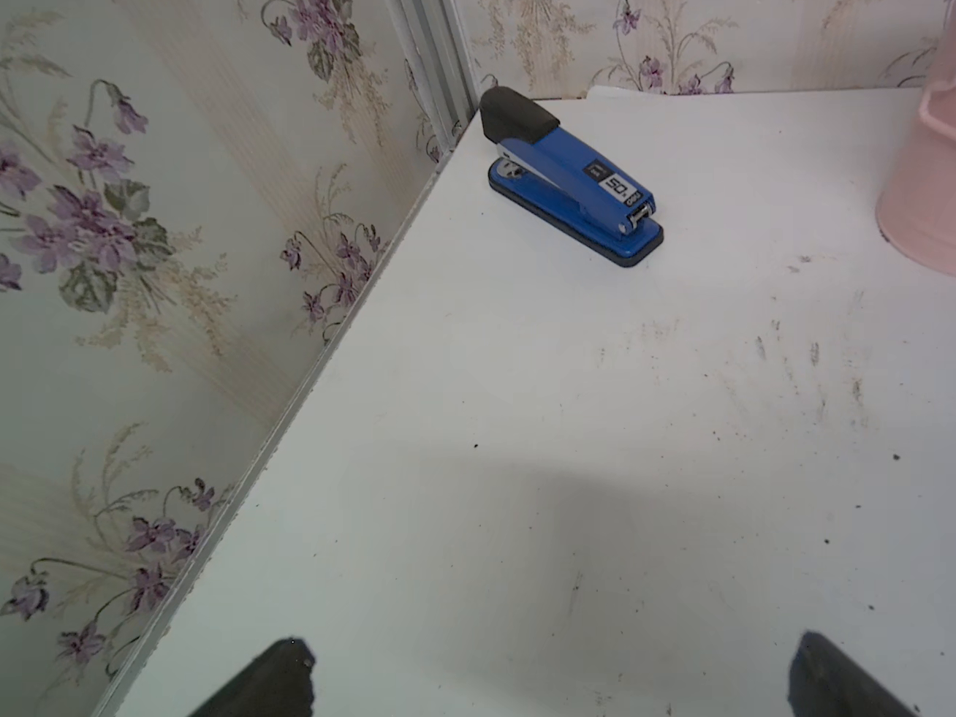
side-to-side offset of the blue stapler seen at [571, 175] from fingertips
[inches]
=> 0.5 in right
How far back from the lens is the blue stapler seen at [571, 175] in inches?
=> 11.5 in
